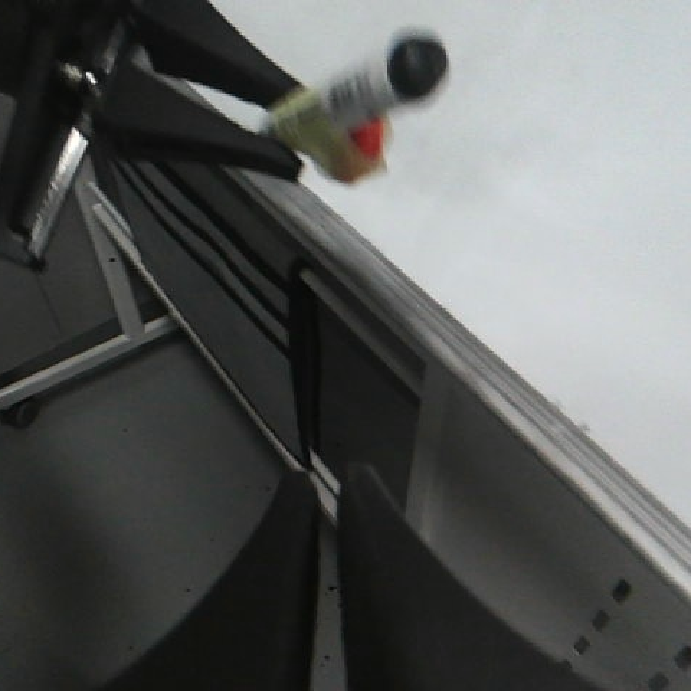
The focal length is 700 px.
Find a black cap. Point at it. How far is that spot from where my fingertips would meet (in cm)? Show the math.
Where the fingertips would meet: pixel (335, 522), depth ~ 11.7 cm
Black cap: pixel (419, 56), depth ~ 18.6 cm
Forward = object depth - fingertip depth = 18.6 - 11.7 = 6.9 cm
Right of the fingertips ~ 2.3 cm
Down from the fingertips ~ -10.4 cm
Straight-line distance = sqrt(forward**2 + right**2 + down**2) = sqrt(6.9**2 + 2.3**2 + (-10.4)**2) = 12.7 cm
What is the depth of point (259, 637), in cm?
6.9
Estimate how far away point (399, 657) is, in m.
0.07
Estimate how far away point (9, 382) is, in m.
1.31
